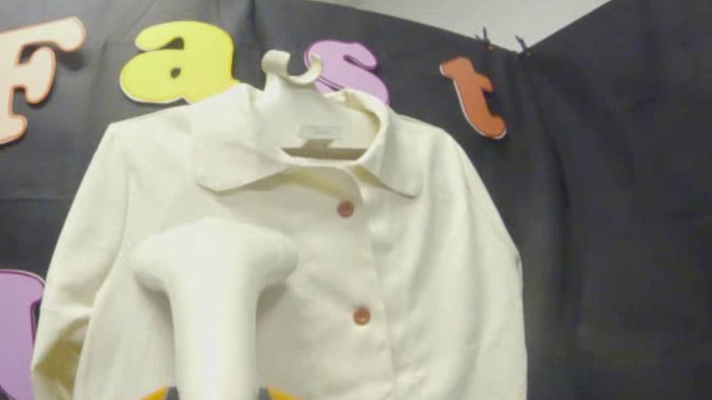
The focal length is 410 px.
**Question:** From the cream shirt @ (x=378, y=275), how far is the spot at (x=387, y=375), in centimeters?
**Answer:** 9.6 centimeters

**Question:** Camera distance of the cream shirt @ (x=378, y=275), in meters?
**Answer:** 0.340 meters

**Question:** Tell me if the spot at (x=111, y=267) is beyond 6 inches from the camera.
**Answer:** yes

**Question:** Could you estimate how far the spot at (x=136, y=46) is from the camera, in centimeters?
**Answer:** 68.6 centimeters

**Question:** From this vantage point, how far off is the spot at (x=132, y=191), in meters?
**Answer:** 0.277 meters

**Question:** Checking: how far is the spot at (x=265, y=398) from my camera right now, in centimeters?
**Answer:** 12.5 centimeters

